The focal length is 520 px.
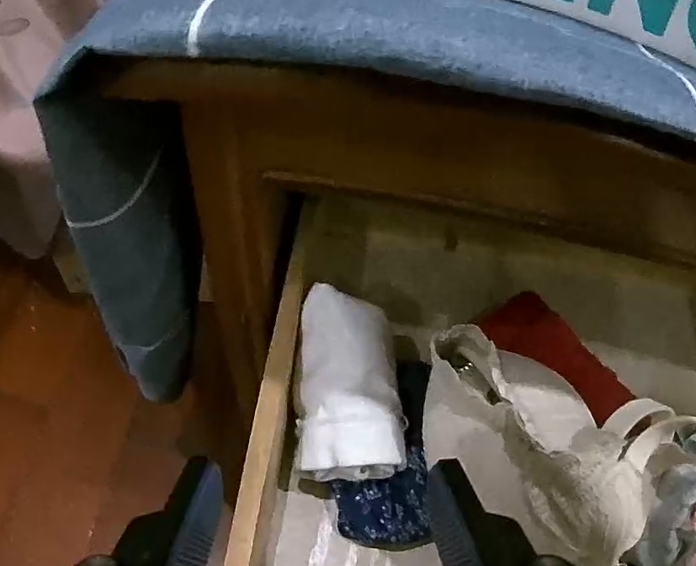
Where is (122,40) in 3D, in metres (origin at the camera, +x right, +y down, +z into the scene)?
(-0.053, -0.060, 0.107)

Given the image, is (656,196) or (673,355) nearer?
(656,196)

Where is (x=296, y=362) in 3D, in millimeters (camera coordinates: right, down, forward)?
(-25, 39, 249)

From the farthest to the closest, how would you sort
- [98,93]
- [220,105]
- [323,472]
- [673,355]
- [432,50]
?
[673,355] → [323,472] → [220,105] → [98,93] → [432,50]

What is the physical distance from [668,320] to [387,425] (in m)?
0.27

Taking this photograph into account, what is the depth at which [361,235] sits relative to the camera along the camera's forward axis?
366 millimetres

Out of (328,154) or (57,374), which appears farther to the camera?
(57,374)

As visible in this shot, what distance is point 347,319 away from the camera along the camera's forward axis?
244 millimetres

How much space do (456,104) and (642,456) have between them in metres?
0.13

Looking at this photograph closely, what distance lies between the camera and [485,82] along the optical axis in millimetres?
108

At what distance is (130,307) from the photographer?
0.25 metres

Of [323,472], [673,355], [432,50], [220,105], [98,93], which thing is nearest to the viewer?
[432,50]

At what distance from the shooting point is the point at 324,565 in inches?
9.41

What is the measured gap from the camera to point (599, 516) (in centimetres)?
14.2

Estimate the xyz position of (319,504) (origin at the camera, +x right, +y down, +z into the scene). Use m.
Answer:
(-0.015, 0.118, 0.259)

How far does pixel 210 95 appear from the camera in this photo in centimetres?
13.7

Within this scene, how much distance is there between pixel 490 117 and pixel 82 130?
12.3 cm

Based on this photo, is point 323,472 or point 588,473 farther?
point 323,472

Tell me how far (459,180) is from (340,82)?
77mm

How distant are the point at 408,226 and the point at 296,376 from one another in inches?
6.15

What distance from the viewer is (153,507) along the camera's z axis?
0.47 metres

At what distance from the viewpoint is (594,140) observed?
13.2 centimetres

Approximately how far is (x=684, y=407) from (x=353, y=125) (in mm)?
313
